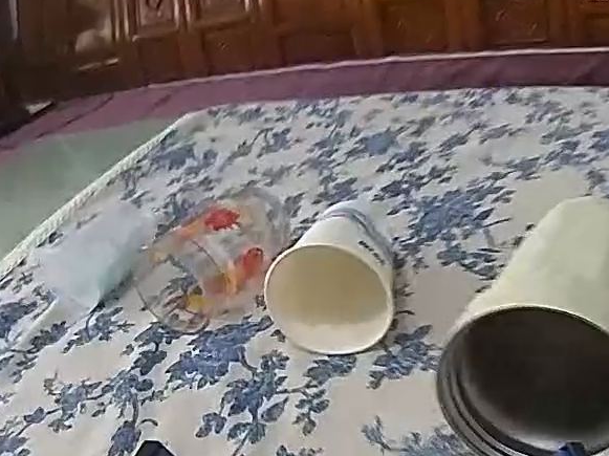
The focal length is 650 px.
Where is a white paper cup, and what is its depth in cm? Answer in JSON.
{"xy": [333, 278], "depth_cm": 35.5}
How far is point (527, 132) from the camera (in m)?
0.58
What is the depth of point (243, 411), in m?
0.34
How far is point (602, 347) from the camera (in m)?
0.27
